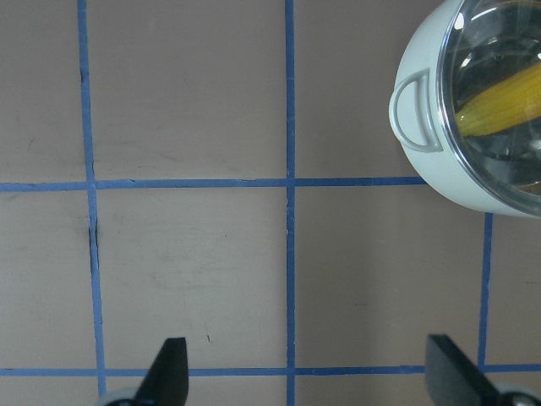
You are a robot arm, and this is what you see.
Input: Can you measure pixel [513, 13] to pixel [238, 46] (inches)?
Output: The distance is about 11.3 in.
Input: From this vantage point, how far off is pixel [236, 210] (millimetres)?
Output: It's about 472 mm away.
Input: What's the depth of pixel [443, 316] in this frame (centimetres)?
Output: Maybe 48.4 cm.
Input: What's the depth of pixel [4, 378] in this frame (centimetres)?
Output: 49.5 cm, roughly.
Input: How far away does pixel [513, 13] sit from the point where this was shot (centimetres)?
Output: Somewhere near 38.6 cm.
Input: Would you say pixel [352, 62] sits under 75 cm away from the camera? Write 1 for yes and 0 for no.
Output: 1
